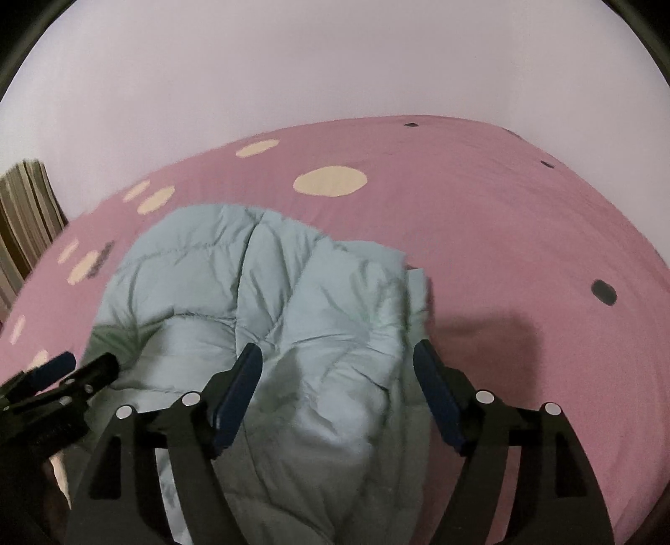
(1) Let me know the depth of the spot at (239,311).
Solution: About 17.6 centimeters.
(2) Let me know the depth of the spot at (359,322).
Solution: About 16.2 centimeters.
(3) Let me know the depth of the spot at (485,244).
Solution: About 22.1 centimeters.
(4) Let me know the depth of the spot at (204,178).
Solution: About 44.4 centimeters.
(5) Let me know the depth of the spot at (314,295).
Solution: About 17.4 centimeters.
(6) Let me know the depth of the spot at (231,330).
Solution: About 17.3 centimeters.
